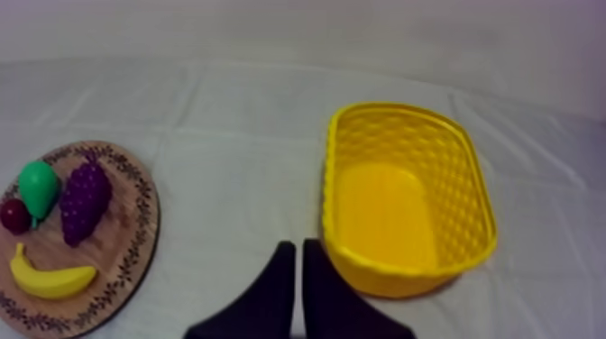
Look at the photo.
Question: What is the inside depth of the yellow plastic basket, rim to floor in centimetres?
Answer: 10.7

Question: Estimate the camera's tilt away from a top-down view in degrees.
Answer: 37

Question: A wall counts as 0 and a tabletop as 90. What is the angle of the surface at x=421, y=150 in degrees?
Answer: 12

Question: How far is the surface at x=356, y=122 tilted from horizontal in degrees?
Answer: 86

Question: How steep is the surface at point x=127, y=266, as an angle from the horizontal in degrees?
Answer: 7

